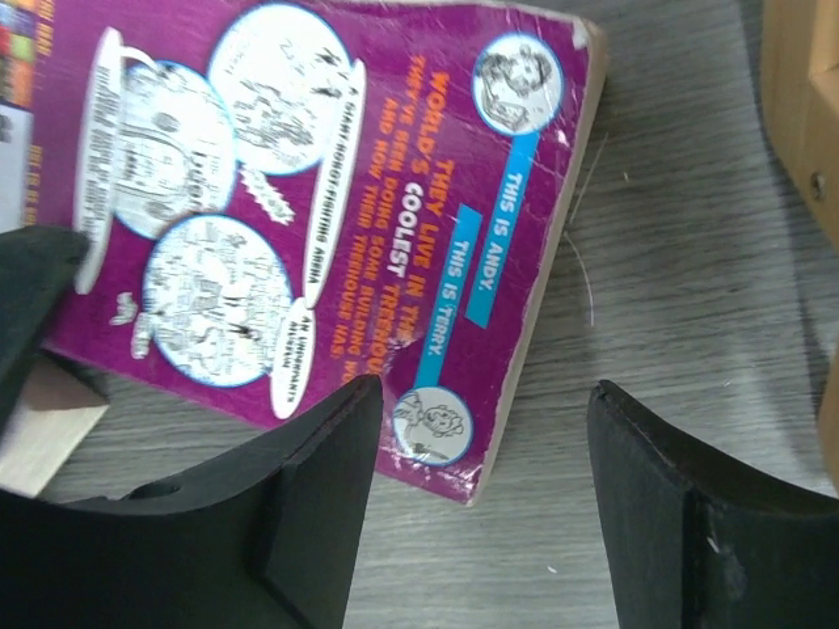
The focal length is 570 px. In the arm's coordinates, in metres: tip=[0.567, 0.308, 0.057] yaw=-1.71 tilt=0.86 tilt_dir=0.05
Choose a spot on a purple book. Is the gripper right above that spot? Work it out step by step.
Purple book: at (304, 157)
Going straight down, the gripper lands at: (485, 387)
Gap right in the picture ≈ -0.048 m
Gap up in the picture ≈ 0.063 m
Picture right, in the arm's axes = (cos(yaw), sin(yaw)) = (cos(-1.71), sin(-1.71)) = (-0.139, -0.990)
Picture up, in the arm's axes = (-sin(yaw), cos(yaw)) = (0.990, -0.139)
Move = gap right * picture right + gap up * picture up = -0.048 * (-0.139, -0.990) + 0.063 * (0.990, -0.139) = (0.069, 0.039) m
Target = tip + move = (0.567, 0.308) + (0.069, 0.039) = (0.636, 0.347) m
Length of the move = sqrt(0.069^2 + 0.039^2) = 0.079 m
Lined up (within 0.02 m)? 0.079 >= 0.02, so no
